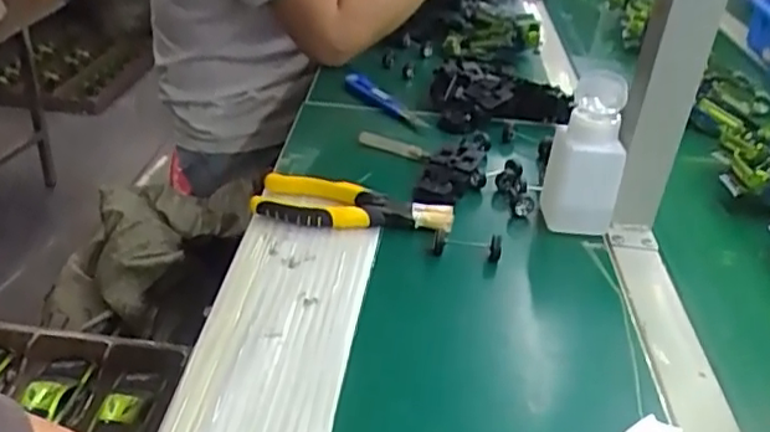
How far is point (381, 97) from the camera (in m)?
0.84
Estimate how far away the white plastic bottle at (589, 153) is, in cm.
61.7
